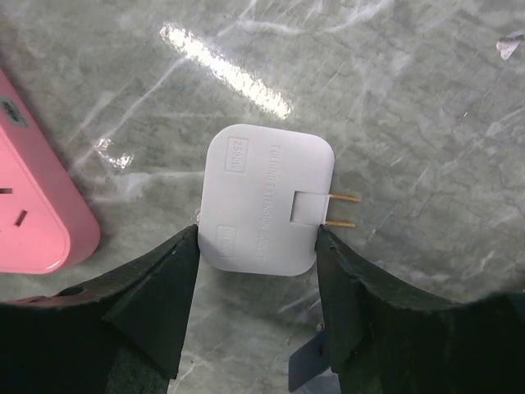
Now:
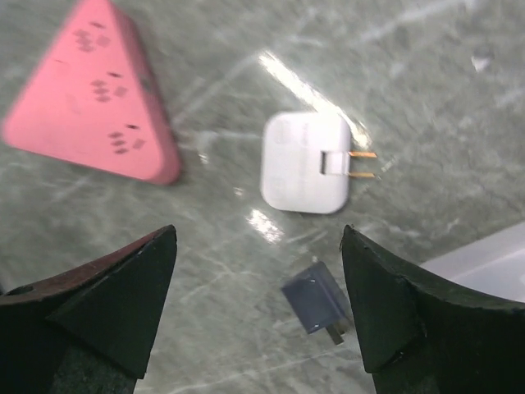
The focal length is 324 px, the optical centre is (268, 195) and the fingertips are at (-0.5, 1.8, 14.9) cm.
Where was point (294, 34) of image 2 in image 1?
[247, 17]
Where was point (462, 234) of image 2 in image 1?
[498, 269]
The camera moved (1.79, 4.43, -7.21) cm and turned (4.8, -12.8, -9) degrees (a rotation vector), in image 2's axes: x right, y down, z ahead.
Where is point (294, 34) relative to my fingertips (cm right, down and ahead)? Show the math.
In image 1: (247, 17)
Lens distortion: small
Corrected for the turn = (247, 17) rotated by (-4.8, 12.8, 9) degrees = (345, 52)
Shift in x = 345 - 294 = 51 px
Pixels from centre = 345 - 268 = 77 px
Depth = (focal length * move right - pixels from centre * move ahead) / shift = (324 * 1.79 - 77 * (-7.21)) / 51 = (579.96 - (-555.17)) / 51 = 1135.13 / 51 = 22.3 cm
Right of the camera = (x - centre x) * depth / focal length = (294 - 268) * 22.3 / 324 = 1.8 cm
Down from the camera = (y - centre y) * depth / focal length = (34 - 195) * 22.3 / 324 = -11.1 cm
Offset = (right, down, depth) - fingertips = (1.8, -11.1, 22.3) - (-0.5, 1.8, 14.9) = (2.3, -12.9, 7.4) cm
Is that point where the fingertips would close? no
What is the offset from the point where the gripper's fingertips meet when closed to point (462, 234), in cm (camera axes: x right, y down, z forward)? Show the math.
In image 1: (498, 269)
Lens distortion: small
Corrected for the turn = (498, 269) rotated by (-4.8, 12.8, 9) degrees = (618, 369)
Shift in x = 618 - 462 = 156 px
Pixels from centre = 618 - 268 = 350 px
Depth = (focal length * move right - pixels from centre * move ahead) / shift = (324 * 1.79 - 350 * (-7.21)) / 156 = (579.96 - (-2523.5)) / 156 = 3103.46 / 156 = 19.9 cm
Right of the camera = (x - centre x) * depth / focal length = (462 - 268) * 19.9 / 324 = 11.9 cm
Down from the camera = (y - centre y) * depth / focal length = (234 - 195) * 19.9 / 324 = 2.4 cm
Offset = (right, down, depth) - fingertips = (11.9, 2.4, 19.9) - (-0.5, 1.8, 14.9) = (12.4, 0.6, 5.0) cm
Is that point where the fingertips would close? no
